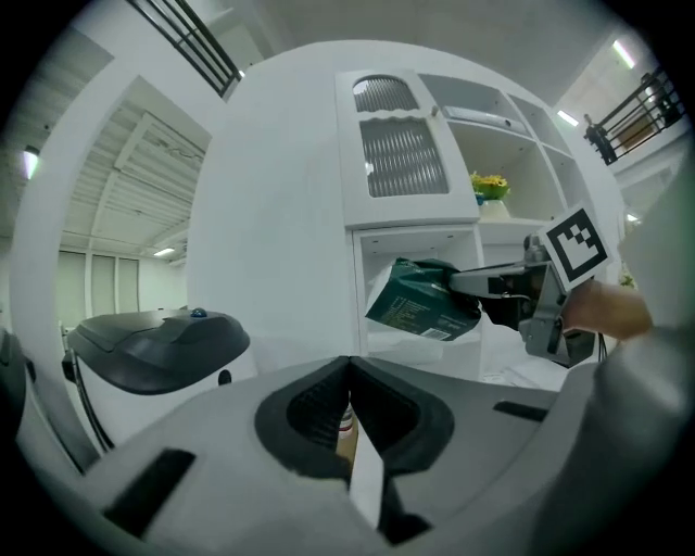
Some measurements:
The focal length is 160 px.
> Can you see whether the surface at (490, 269) or the surface at (266, 268) is farther from the camera?
The surface at (266, 268) is more distant.
> I wonder if the surface at (357, 149) is further away from the camera than the surface at (248, 241). (Y/N)
N
> How far away does the surface at (400, 343) sit from the point where this was shot in millimetres?
Depth: 330 mm.
> Quick check: how far is the surface at (490, 269) from the surface at (357, 149) in millimetres?
Straight line: 374 mm.
> How far away does the surface at (363, 126) sit from the point where this was shot in millimetres?
Maybe 339 mm.
